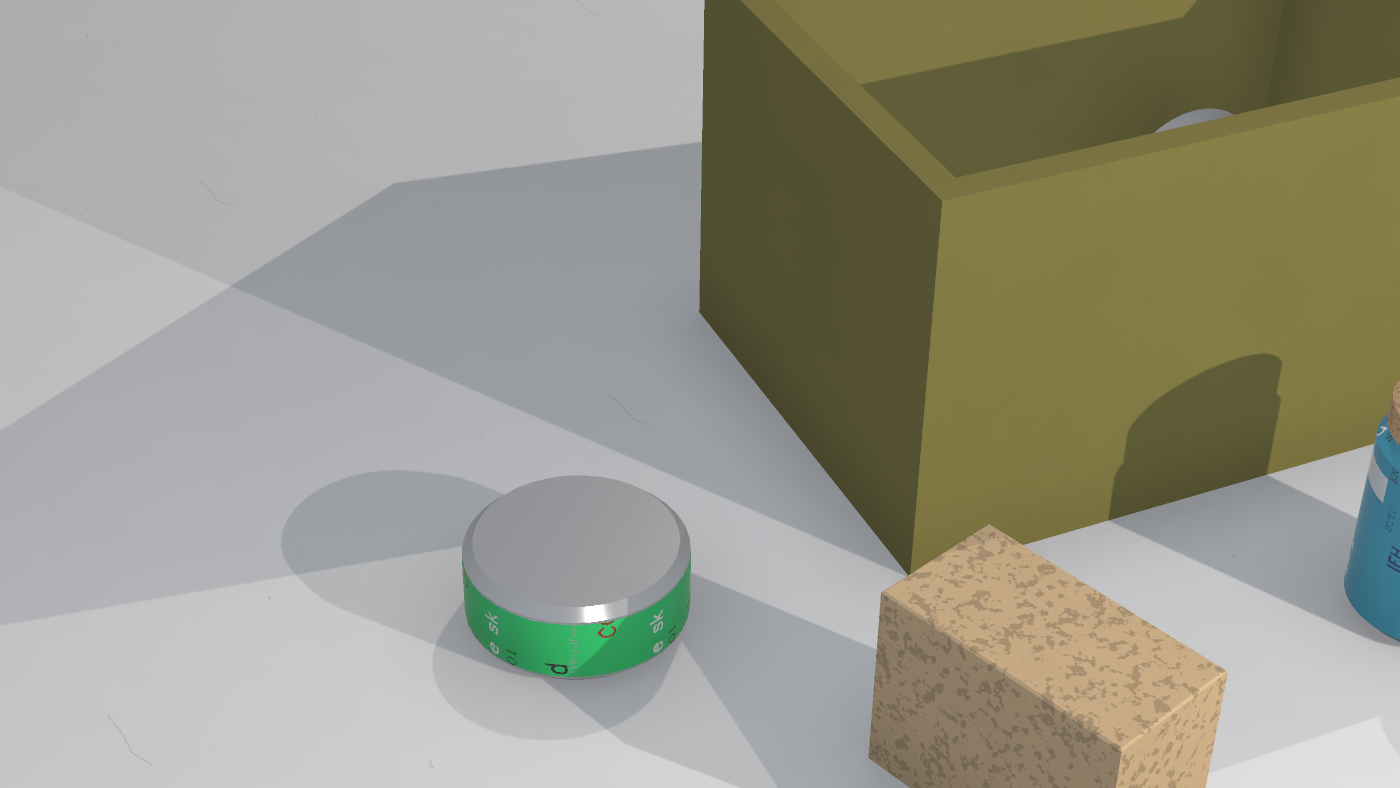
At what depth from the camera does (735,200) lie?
1.000 m

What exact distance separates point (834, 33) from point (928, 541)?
0.227 meters

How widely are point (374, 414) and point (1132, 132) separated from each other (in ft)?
1.229

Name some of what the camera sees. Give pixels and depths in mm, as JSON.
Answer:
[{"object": "can", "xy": [576, 577], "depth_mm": 867}]

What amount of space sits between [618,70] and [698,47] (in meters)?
0.050

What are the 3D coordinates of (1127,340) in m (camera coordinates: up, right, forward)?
(0.020, 0.161, 0.901)

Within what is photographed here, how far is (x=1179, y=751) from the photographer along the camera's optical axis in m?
0.770

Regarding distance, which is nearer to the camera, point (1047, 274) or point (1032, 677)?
point (1032, 677)

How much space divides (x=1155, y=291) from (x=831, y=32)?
19.5 cm

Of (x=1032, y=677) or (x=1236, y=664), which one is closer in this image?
(x=1032, y=677)

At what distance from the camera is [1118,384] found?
91.3 cm

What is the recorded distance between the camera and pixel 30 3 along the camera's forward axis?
1308 millimetres

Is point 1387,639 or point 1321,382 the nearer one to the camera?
point 1387,639

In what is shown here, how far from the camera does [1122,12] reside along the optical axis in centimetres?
106.2

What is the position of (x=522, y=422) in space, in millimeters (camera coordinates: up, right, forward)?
(-12, -75, 1002)

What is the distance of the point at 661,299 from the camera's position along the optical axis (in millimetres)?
1079

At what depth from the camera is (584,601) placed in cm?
85.7

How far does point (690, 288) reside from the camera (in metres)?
1.087
